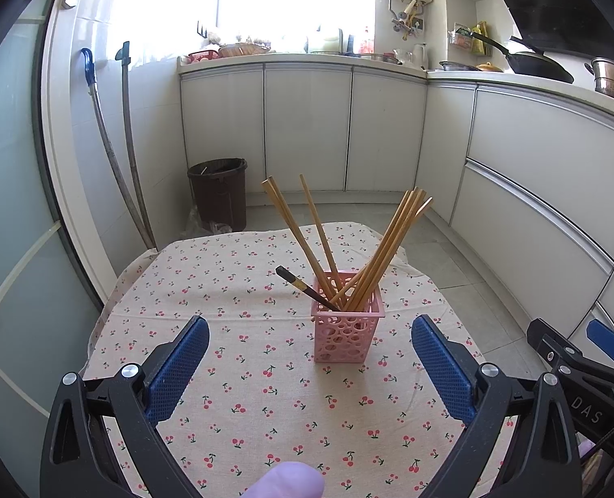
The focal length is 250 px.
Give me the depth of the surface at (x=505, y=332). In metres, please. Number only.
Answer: 0.604
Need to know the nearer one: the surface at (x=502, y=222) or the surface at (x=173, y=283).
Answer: surface at (x=173, y=283)
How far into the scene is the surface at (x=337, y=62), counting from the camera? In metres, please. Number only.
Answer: 0.901
